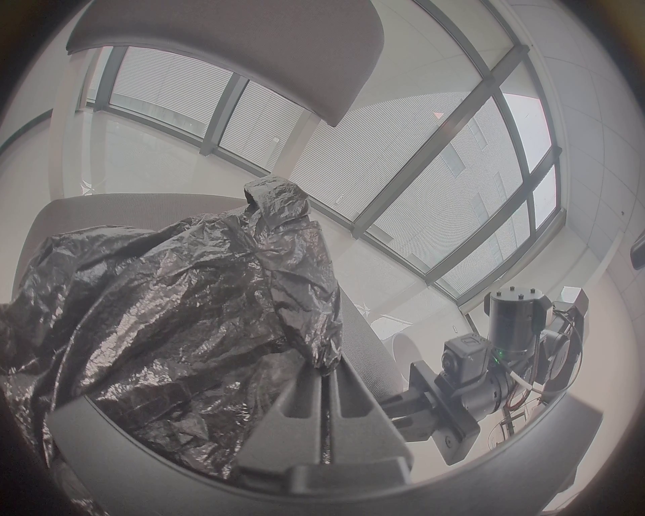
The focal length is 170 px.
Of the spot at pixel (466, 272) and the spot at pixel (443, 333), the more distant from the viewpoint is the spot at pixel (466, 272).
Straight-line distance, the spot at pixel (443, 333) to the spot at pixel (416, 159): 170 cm.
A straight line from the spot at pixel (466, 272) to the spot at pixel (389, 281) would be 182 cm long.
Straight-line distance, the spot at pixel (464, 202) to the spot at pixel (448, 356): 203 cm.
